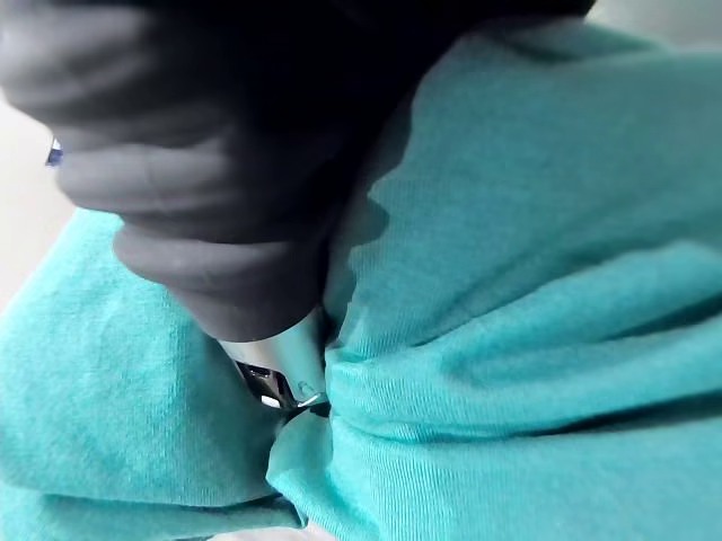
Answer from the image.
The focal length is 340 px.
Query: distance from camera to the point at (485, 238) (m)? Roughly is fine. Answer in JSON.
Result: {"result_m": 0.06}
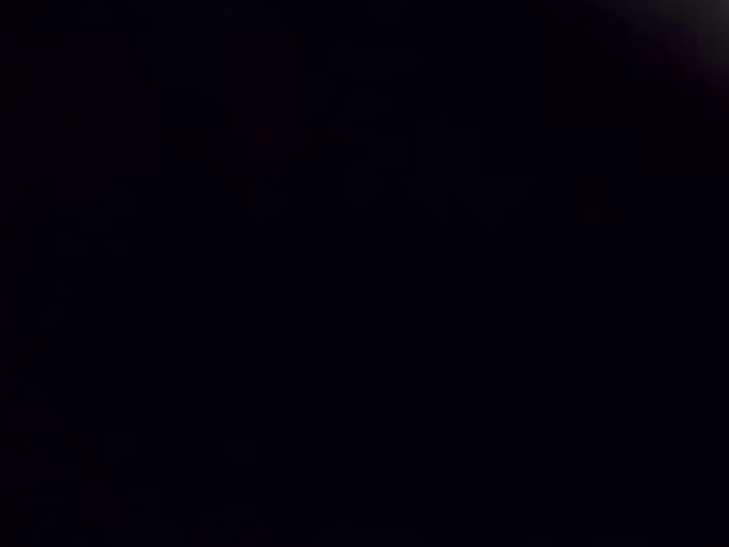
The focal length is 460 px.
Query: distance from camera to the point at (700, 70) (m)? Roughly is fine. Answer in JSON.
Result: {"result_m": 0.10}
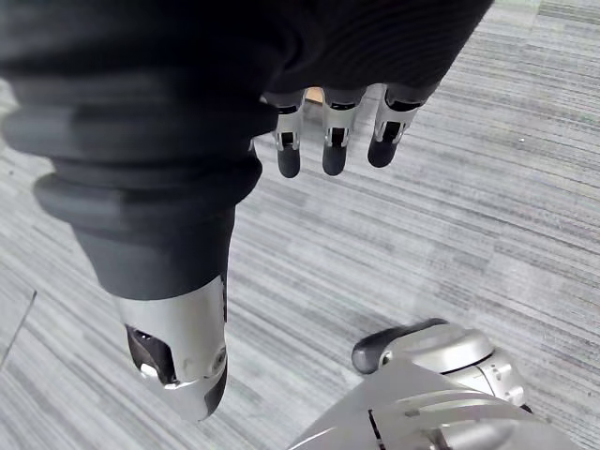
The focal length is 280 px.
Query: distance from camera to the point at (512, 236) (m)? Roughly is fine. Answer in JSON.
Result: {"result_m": 0.52}
